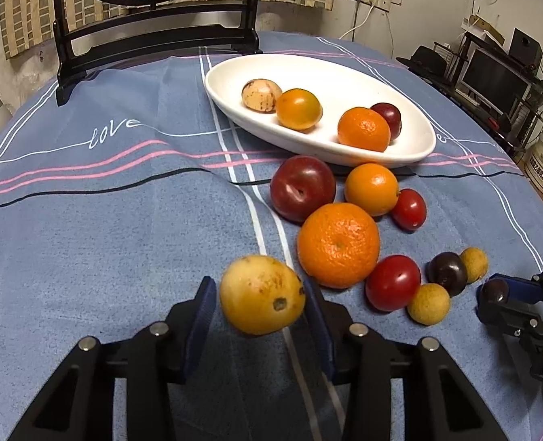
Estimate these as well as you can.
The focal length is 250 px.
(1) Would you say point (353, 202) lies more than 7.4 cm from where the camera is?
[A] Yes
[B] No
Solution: [A]
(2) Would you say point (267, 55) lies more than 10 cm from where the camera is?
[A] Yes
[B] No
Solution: [A]
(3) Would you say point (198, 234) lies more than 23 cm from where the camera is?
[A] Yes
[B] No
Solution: [B]
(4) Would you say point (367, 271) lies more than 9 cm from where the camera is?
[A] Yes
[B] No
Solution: [A]
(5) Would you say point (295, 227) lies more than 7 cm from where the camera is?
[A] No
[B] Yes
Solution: [B]
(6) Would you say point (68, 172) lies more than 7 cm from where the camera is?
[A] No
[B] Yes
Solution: [B]
